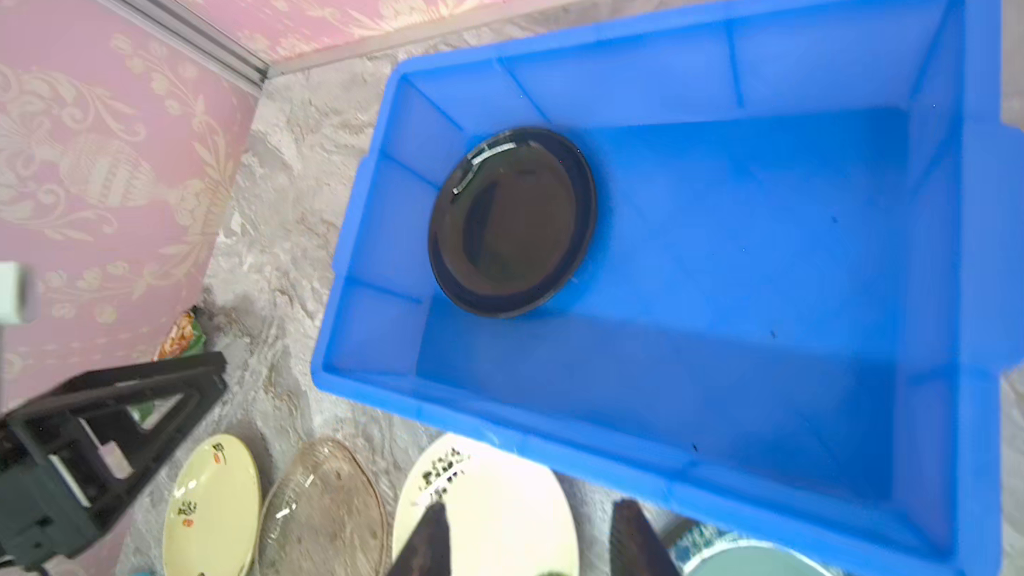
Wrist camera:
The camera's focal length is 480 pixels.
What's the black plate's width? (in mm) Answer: 147mm.
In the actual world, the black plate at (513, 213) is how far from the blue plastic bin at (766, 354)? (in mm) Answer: 205mm.
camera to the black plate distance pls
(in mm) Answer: 387mm.
